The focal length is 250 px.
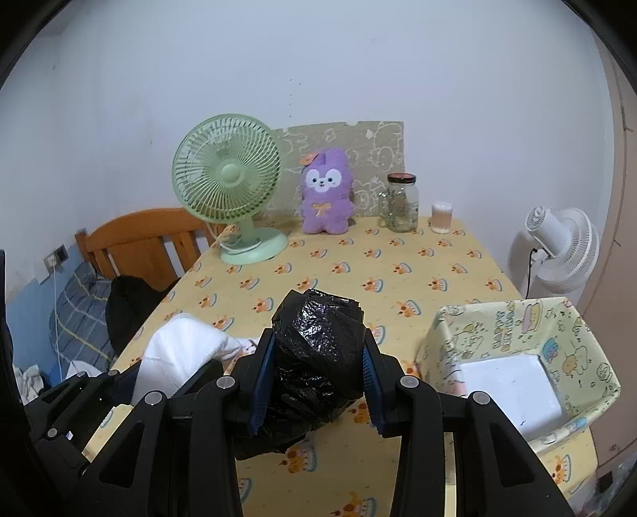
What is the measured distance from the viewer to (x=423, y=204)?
2.144 feet

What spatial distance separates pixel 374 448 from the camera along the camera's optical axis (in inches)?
7.51

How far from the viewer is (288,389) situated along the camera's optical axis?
0.10 metres

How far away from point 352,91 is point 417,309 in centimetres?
55.7

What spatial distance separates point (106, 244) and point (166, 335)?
112.9cm

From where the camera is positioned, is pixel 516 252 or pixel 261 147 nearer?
pixel 261 147

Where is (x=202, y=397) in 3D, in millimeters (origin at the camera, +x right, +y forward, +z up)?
(-37, 66, -40)

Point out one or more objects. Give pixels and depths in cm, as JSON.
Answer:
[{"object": "yellow cartoon box", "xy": [518, 322], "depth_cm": 20.0}, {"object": "black plastic bag", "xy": [319, 350], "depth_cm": 9.3}]

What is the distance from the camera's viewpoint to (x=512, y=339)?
20.9cm

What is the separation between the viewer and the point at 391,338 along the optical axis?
31.2cm

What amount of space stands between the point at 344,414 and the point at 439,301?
0.777 ft

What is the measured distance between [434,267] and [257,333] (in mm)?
344

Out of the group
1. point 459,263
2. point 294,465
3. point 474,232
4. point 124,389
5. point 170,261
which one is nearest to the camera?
point 124,389

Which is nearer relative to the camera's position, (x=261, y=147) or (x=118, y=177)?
(x=261, y=147)

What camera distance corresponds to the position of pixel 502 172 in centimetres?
55.1

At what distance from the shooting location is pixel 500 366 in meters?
0.22

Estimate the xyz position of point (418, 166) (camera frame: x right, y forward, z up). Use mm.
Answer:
(283, 596, 301)

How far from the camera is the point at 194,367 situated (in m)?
0.12
